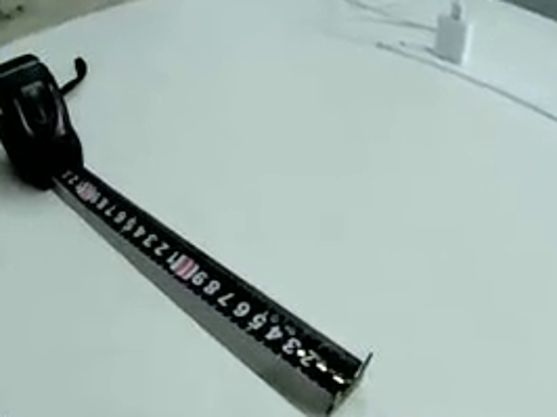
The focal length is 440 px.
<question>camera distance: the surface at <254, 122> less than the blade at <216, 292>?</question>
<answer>No</answer>
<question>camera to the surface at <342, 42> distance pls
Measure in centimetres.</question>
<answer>50.9 cm</answer>
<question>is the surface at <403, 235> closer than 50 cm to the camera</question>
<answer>Yes</answer>
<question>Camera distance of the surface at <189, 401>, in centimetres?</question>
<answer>17.7 cm</answer>
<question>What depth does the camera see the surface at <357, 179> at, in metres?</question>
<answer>0.301 m</answer>
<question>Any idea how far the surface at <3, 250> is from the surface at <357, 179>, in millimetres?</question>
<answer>236 mm</answer>
